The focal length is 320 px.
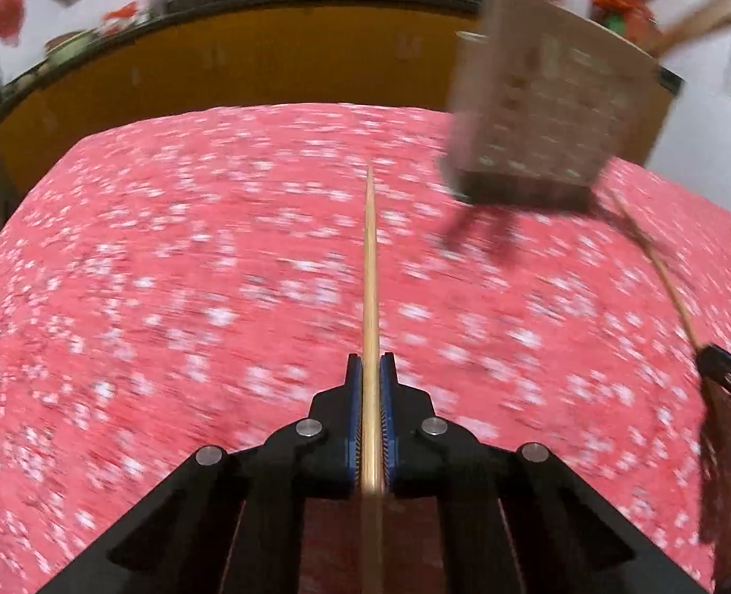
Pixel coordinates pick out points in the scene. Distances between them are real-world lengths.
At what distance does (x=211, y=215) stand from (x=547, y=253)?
21.3 cm

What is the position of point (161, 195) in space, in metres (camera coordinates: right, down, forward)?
(-0.151, -0.073, 0.197)

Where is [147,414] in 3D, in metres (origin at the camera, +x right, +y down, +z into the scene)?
(-0.094, 0.051, 0.110)

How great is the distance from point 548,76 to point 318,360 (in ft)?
0.629

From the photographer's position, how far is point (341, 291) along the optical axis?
15.5cm

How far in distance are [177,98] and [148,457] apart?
147.9cm

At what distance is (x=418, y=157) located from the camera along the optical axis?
235mm

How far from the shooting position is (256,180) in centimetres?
20.7

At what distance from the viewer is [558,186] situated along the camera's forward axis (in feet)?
0.653

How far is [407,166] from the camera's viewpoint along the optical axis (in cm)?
22.6

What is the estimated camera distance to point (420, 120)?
0.278 meters

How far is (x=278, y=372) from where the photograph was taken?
129 mm

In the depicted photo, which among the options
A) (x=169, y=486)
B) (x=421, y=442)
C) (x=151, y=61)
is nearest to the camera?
(x=169, y=486)

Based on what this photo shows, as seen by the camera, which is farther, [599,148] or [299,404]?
[599,148]

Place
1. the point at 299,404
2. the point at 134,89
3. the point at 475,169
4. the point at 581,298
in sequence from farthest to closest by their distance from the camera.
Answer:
the point at 134,89 > the point at 475,169 > the point at 581,298 > the point at 299,404

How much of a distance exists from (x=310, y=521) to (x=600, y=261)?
22.6 cm

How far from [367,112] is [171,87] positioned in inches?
50.49

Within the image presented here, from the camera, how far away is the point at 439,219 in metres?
0.192

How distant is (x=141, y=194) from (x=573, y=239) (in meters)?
0.322

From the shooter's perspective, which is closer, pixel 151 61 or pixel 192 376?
pixel 192 376

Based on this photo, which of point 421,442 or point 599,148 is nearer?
point 421,442

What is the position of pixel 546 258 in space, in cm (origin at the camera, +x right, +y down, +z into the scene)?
(11.2, -2.3, 17.8)

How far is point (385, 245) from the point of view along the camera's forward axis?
0.175 metres
